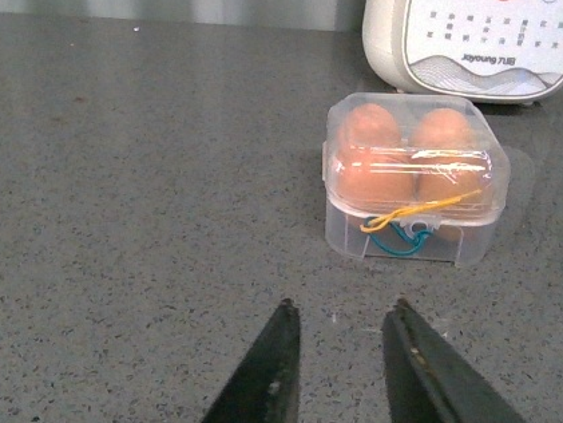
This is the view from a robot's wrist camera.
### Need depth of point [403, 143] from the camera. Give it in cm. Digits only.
31.3

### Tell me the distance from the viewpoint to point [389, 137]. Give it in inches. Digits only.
12.4

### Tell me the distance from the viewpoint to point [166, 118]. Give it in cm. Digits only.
45.7

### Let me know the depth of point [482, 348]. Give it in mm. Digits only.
253

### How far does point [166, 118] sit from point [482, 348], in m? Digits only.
0.317

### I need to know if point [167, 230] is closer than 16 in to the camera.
yes

